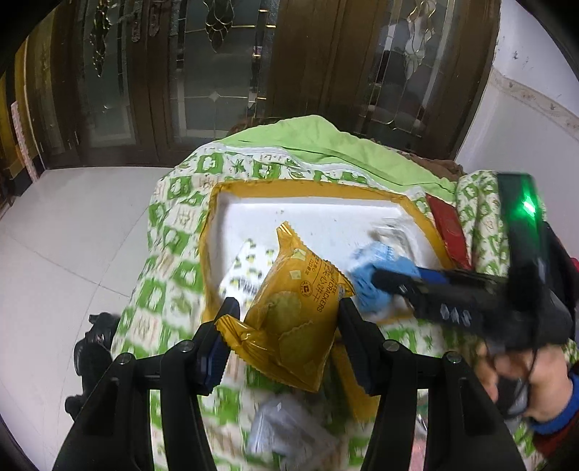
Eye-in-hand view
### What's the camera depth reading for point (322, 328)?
Somewhere near 10cm.

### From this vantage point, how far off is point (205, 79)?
I'd estimate 77cm.

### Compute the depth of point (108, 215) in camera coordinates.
83cm, roughly.

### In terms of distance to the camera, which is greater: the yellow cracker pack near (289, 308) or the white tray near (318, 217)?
The white tray, it's more distant.

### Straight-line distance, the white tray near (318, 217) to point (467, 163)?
Close to 111cm.

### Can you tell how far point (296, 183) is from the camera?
28cm, roughly.

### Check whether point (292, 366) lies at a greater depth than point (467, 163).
nope

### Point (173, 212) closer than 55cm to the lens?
yep

